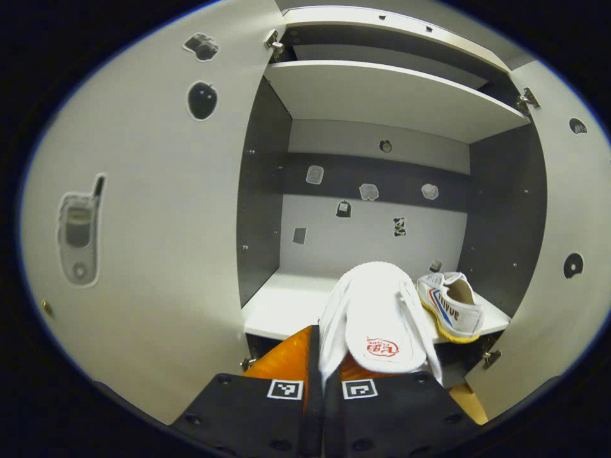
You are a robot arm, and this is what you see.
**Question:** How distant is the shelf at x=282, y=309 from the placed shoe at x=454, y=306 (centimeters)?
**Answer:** Looks like 26.5 centimeters.

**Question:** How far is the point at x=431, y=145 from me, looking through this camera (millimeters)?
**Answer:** Somewhere near 398 millimeters.

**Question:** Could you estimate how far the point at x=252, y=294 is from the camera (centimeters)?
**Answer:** Roughly 34.8 centimeters.

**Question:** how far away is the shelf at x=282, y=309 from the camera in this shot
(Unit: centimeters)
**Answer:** Somewhere near 31.2 centimeters.

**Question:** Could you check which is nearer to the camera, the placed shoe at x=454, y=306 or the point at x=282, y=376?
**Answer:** The point at x=282, y=376 is closest.

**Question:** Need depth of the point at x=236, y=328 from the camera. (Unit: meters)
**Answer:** Close to 0.232 meters.

